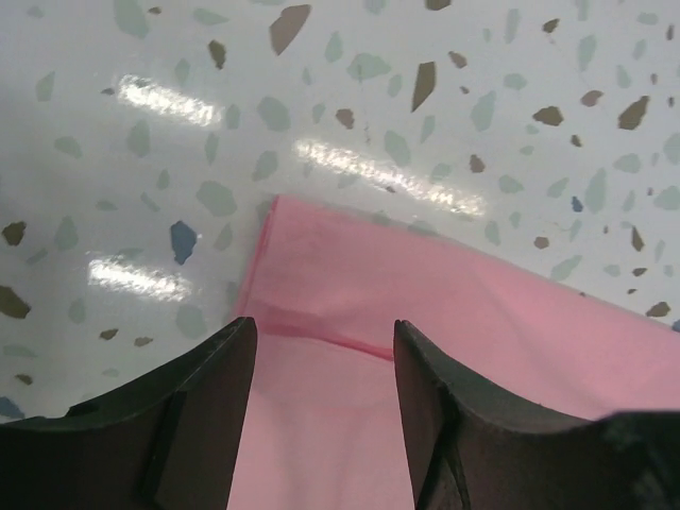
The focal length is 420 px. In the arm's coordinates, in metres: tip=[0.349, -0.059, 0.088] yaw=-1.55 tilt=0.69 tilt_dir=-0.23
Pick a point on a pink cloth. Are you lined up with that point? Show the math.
Pink cloth: pixel (332, 281)
Where the gripper would land if it went straight down: (301, 278)
Gap right in the image: about 0.017 m
Gap up in the image: about -0.002 m
Image right, in the arm's axes = (cos(yaw), sin(yaw)) = (cos(-1.55), sin(-1.55)) = (0.021, -1.000)
Image up, in the arm's axes = (-sin(yaw), cos(yaw)) = (1.000, 0.021)
Move = gap right * image right + gap up * image up = 0.017 * (0.021, -1.000) + (-0.002) * (1.000, 0.021) = (-0.002, -0.017) m
Goal = tip + move = (0.349, -0.059) + (-0.002, -0.017) = (0.347, -0.076) m
Length of the move = sqrt((-0.002)^2 + (-0.017)^2) = 0.017 m
Lined up (within 0.02 m)? 0.017 < 0.02, so yes
